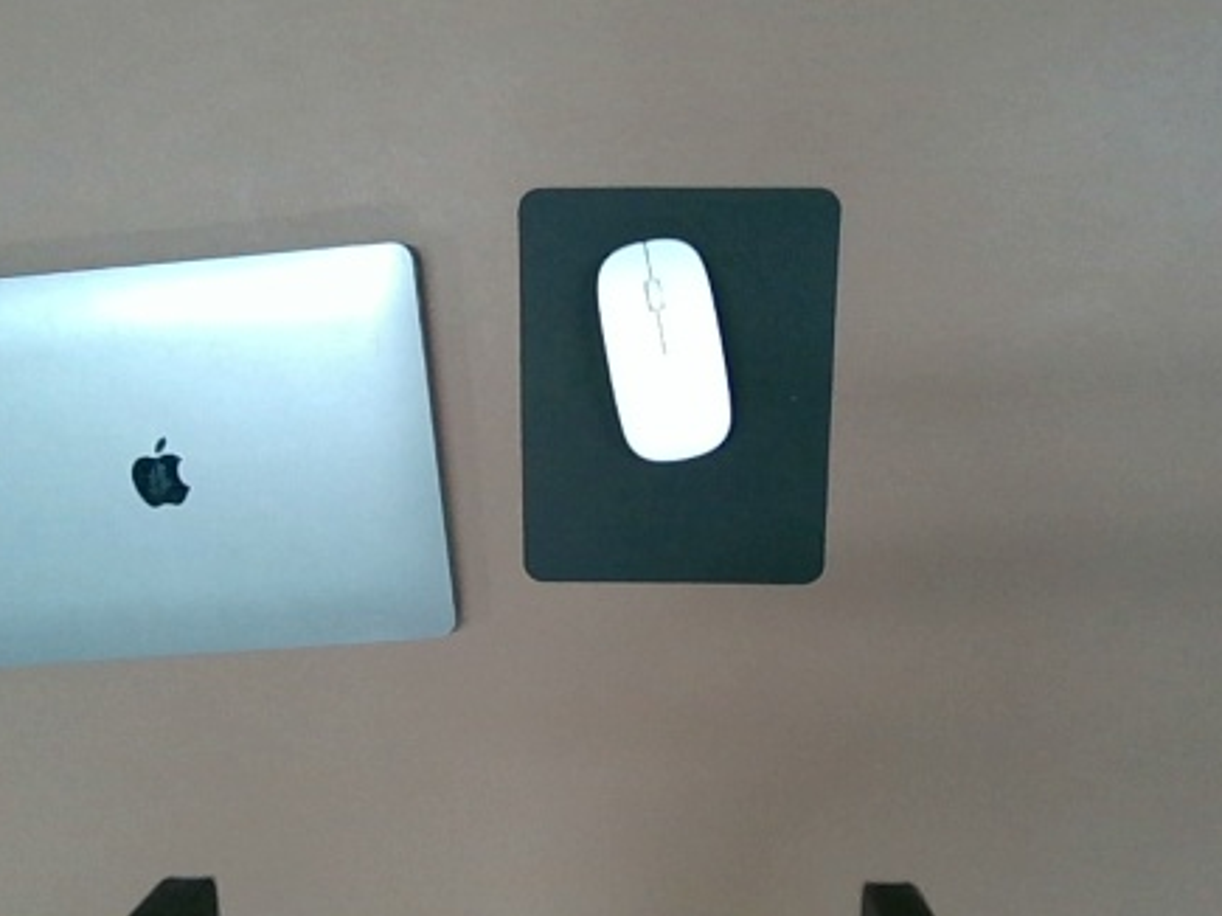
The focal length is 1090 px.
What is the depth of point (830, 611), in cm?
60.3
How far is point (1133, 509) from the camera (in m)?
0.587
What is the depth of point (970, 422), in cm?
57.8
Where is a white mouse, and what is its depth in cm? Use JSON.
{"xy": [658, 310], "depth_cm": 53.8}
